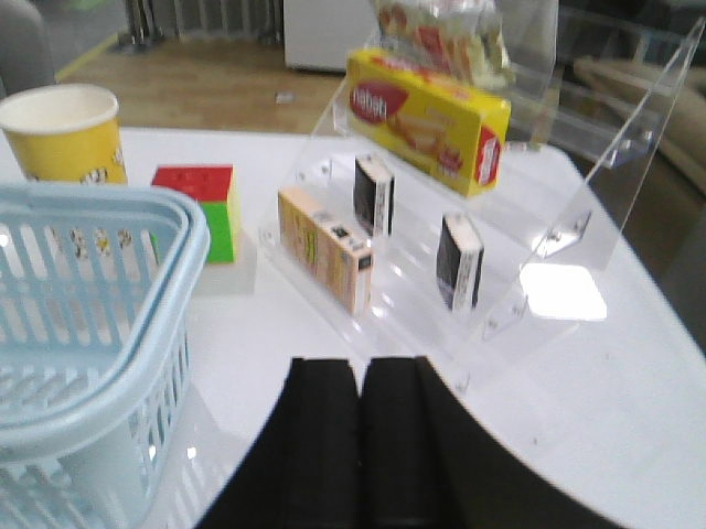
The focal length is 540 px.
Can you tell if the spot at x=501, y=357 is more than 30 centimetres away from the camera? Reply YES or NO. YES
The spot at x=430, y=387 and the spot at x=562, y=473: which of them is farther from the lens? the spot at x=562, y=473
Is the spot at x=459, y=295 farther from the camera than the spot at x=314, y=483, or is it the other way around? the spot at x=459, y=295
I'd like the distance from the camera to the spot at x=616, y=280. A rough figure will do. 65 centimetres
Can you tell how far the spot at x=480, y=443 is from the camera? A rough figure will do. 8 centimetres
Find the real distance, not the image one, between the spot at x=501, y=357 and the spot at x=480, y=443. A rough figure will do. 49 centimetres
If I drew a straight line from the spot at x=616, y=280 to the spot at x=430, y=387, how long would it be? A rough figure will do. 63 centimetres
